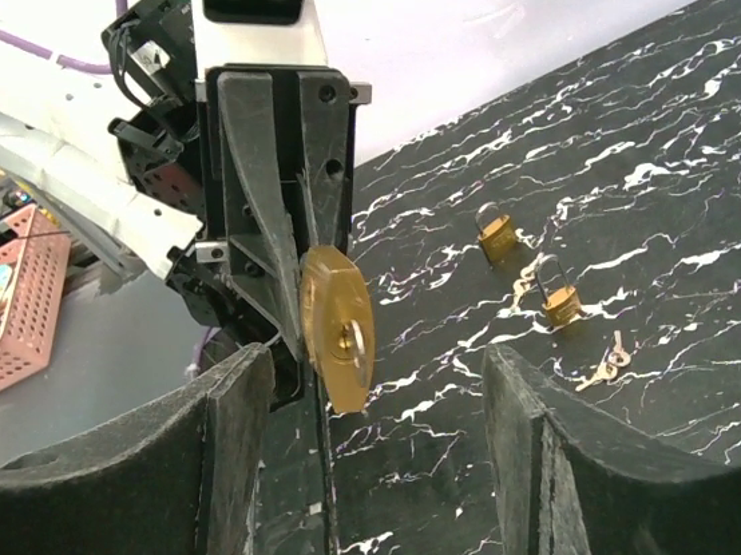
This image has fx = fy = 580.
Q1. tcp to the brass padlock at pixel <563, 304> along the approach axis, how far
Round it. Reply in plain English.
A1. It's 20 cm.

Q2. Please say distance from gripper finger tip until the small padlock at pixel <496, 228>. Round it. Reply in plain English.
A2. The gap is 41 cm.

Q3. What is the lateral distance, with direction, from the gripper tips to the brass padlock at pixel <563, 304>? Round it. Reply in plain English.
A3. 14 cm right or so.

